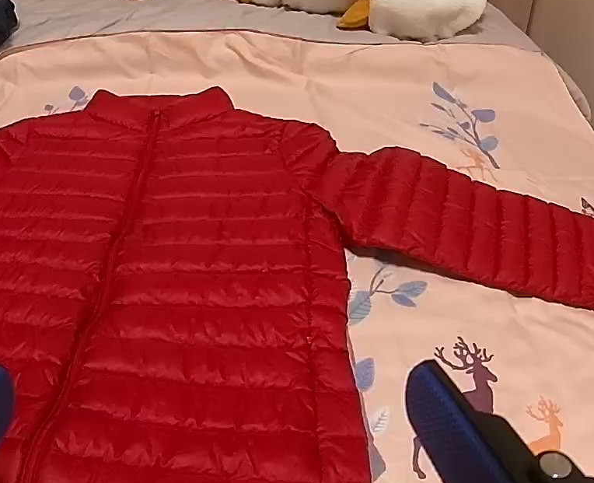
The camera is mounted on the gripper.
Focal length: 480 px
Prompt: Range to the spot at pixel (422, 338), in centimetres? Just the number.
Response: 39.1

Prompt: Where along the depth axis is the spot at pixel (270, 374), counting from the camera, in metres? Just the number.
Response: 0.326

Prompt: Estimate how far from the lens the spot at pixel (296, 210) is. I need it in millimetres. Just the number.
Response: 453

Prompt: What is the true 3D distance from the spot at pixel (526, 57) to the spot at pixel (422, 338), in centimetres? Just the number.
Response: 63.5

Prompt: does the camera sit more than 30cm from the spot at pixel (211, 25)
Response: Yes

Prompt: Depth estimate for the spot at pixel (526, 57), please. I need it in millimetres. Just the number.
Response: 759

